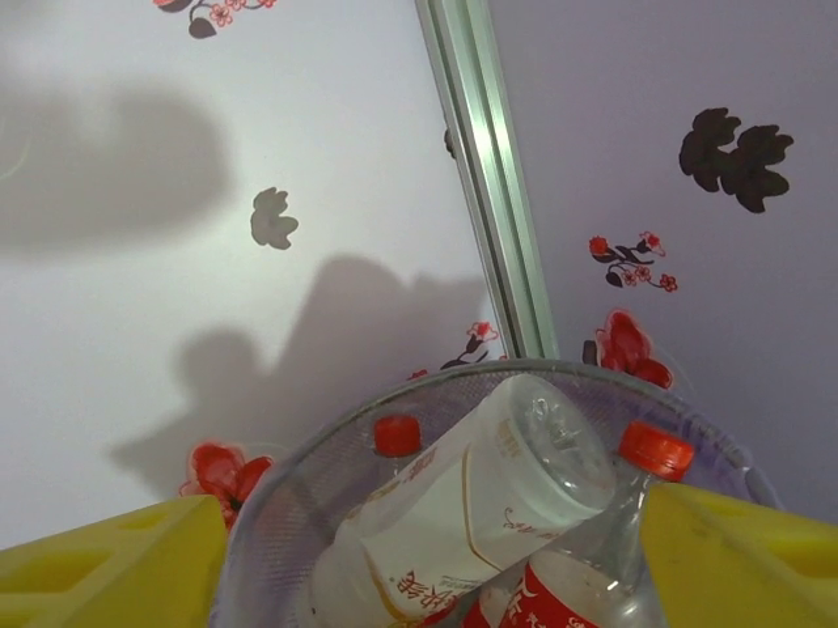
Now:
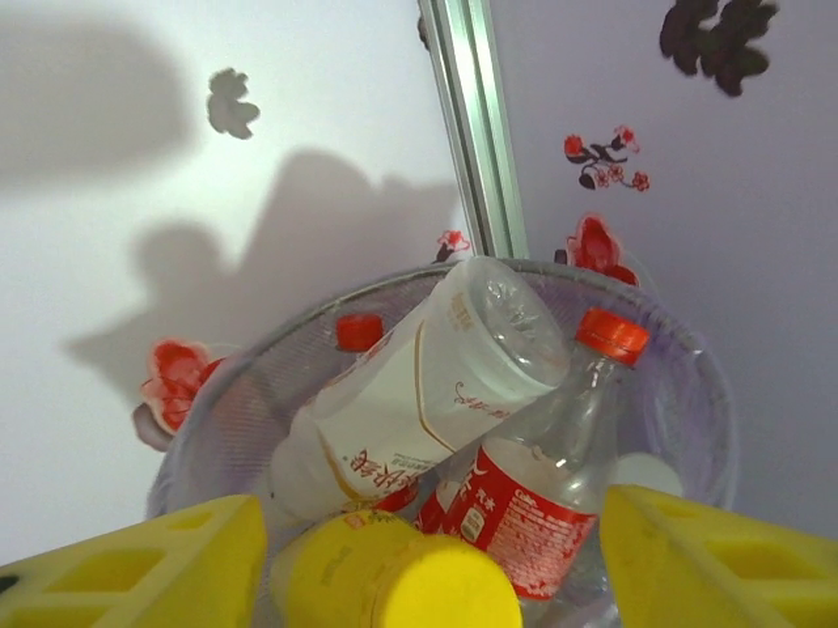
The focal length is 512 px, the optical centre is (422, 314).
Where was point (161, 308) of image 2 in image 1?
[201, 411]
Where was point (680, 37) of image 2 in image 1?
[698, 159]
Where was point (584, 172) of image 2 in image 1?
[611, 270]
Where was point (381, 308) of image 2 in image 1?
[416, 408]
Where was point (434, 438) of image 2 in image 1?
[482, 560]
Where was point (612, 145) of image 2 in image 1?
[637, 248]
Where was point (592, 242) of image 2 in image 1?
[622, 335]
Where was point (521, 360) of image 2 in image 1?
[568, 484]
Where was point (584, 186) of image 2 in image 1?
[611, 283]
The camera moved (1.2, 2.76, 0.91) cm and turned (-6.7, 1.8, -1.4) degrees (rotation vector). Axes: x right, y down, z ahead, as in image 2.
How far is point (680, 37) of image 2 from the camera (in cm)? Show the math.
Match in image 1: (698, 159)
Lens distortion: small
Corrected for the turn = (698, 159) rotated by (6.7, -1.8, 1.4) degrees = (693, 101)
Disparity in y = 101 − 37 = 64 px
Pixels from centre = 101 − 314 = -213 px
Depth = (focal length × move down − pixels from centre × move ahead) / disparity = (512 × 2.76 − (-213) × 0.91) / 64 = (1413.12 − (-193.83)) / 64 = 1606.95 / 64 = 25.1 cm
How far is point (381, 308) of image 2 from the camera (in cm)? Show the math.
Match in image 1: (416, 408)
Lens distortion: small
Corrected for the turn = (416, 408) rotated by (6.7, -1.8, 1.4) degrees = (399, 347)
Disparity in y = 347 − 308 = 39 px
Pixels from centre = 347 − 314 = 33 px
Depth = (focal length × move down − pixels from centre × move ahead) / disparity = (512 × 2.76 − 33 × 0.91) / 39 = (1413.12 − 30.03) / 39 = 1383.09 / 39 = 35.5 cm
